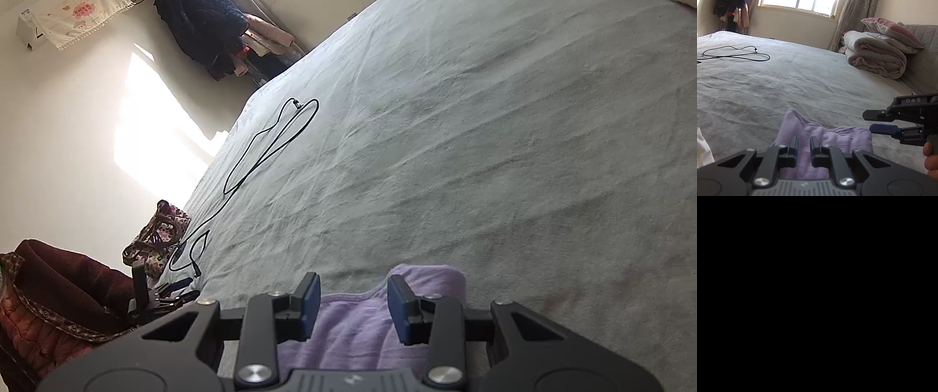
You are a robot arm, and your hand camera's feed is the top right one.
(1) Is the grey bed at (787,85) farther from the camera than the spot at (874,158), or is it the other way around?
A) the spot at (874,158)
B) the grey bed at (787,85)
Solution: B)
(2) How much more depth does the spot at (755,11) have than the spot at (779,97)?
A) 67 inches
B) 107 inches
Solution: A)
(3) The spot at (847,42) or the folded duvet at (874,56): which one is farther away from the camera?
A) the folded duvet at (874,56)
B) the spot at (847,42)
Solution: B)
(4) How far away does the spot at (770,70) sit from the point where this was shot?
A) 10 inches
B) 46 inches
C) 98 inches
D) 22 inches
Solution: D)
(5) The spot at (844,124) is it farther from camera than the spot at (804,20)?
A) Yes
B) No
Solution: B)
